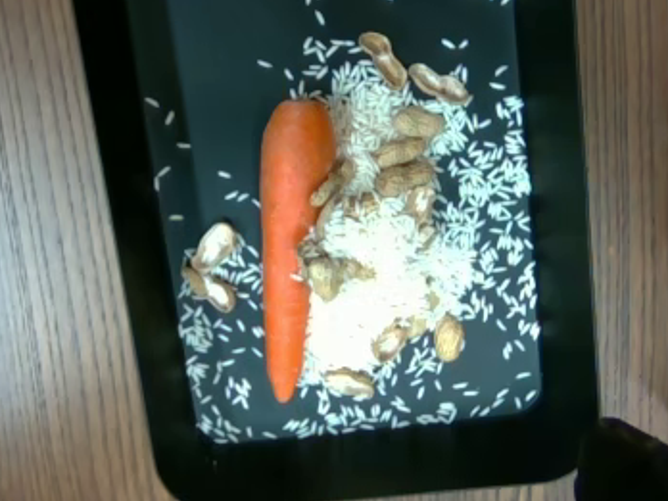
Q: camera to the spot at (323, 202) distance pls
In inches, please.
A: Depth: 10.2 inches.
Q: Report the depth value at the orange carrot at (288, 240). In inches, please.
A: Close to 10.3 inches.
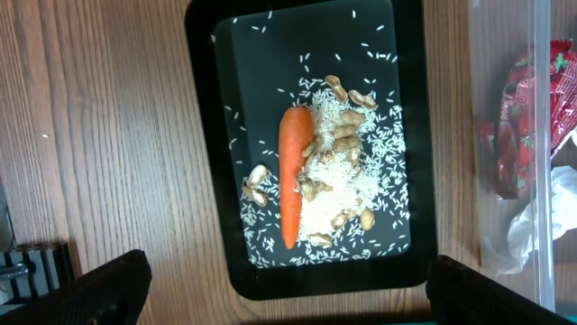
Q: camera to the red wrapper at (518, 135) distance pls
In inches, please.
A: Depth: 9.0 inches.
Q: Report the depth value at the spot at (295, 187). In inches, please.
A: Close to 10.4 inches.
